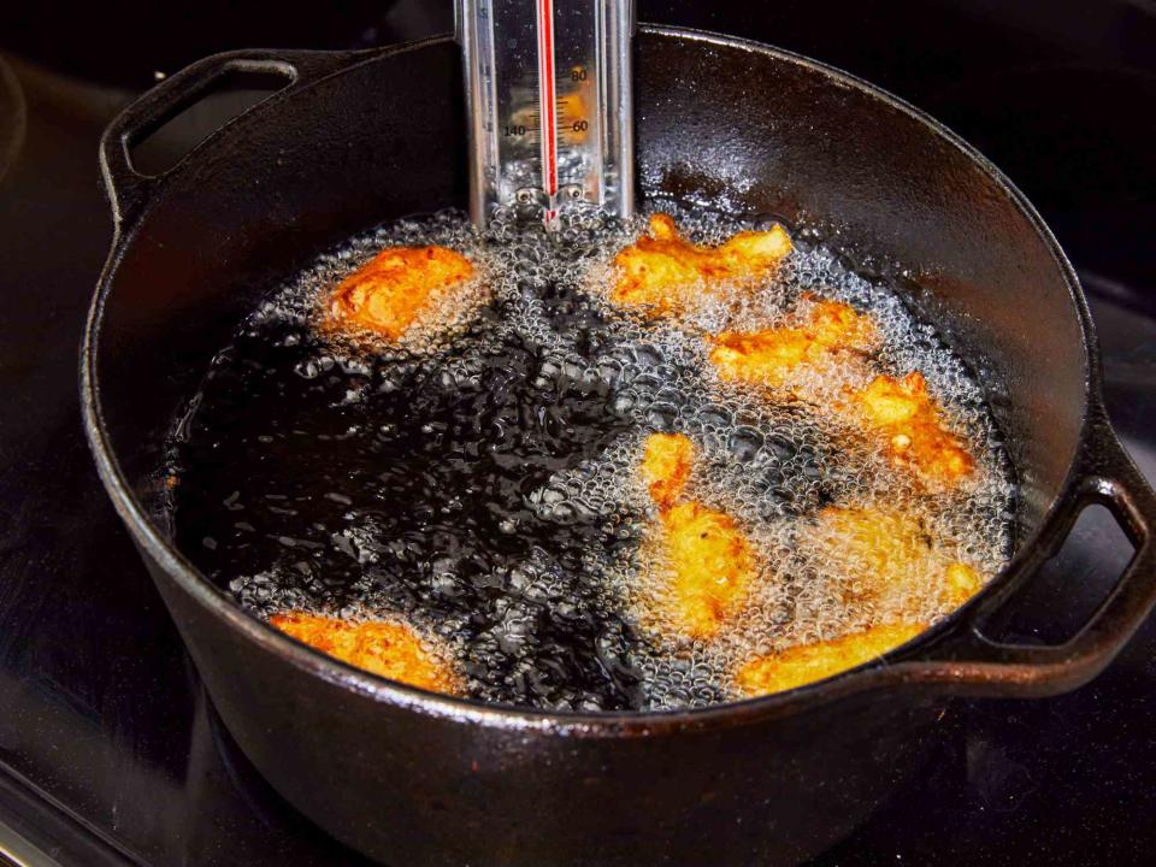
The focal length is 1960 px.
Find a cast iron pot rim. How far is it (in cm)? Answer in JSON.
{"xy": [536, 718], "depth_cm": 45.0}
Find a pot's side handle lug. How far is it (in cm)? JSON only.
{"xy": [184, 98], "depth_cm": 60.3}
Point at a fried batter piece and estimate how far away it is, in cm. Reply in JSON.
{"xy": [694, 542], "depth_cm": 56.4}
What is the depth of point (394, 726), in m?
0.464
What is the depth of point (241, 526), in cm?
57.9
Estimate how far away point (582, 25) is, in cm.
63.5
